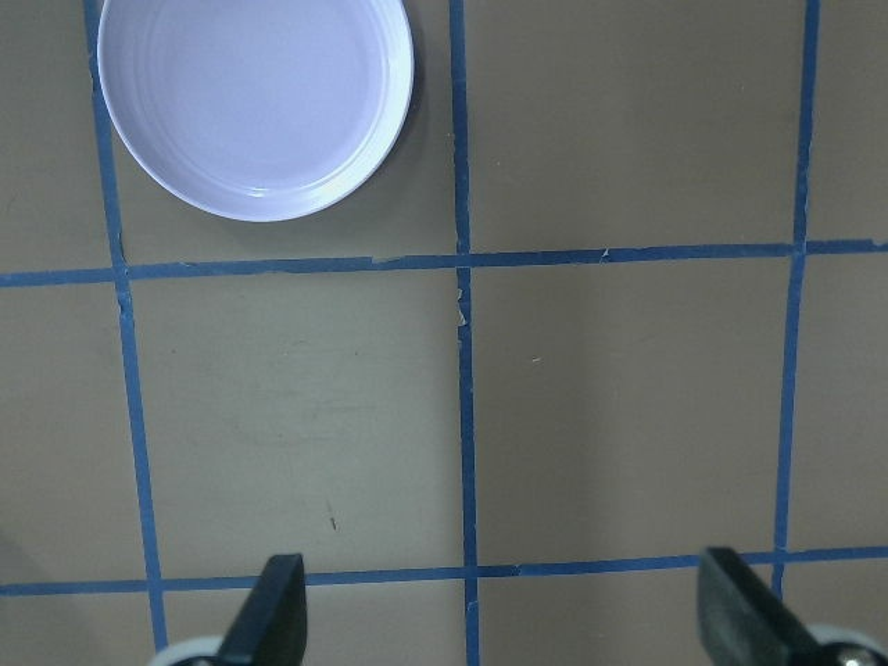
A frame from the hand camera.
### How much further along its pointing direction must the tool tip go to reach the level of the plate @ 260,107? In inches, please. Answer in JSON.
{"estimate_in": 11.7}

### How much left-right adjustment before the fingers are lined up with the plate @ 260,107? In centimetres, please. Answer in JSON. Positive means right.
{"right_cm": -14.2}

